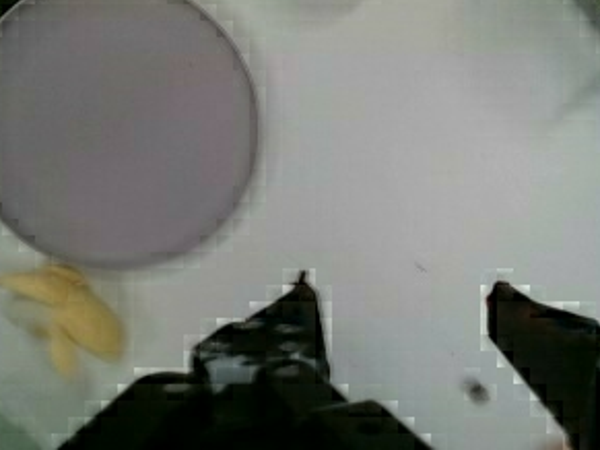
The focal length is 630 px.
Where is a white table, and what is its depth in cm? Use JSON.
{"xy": [436, 131], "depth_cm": 51.2}
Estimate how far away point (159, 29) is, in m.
0.504
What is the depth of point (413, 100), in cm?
51.3
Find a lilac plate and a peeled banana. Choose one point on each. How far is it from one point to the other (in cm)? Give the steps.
Lilac plate: at (110, 118), depth ≈ 50.3 cm
Peeled banana: at (69, 316), depth ≈ 50.9 cm
Offset in the image plane ≈ 16.1 cm
Depth offset = 50.9 - 50.3 = 0.6 cm
Straight-line distance = sqrt(offset in the image plane^2 + depth offset^2) = sqrt(16.1^2 + 0.6^2) = 16.1 cm
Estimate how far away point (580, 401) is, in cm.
13.3
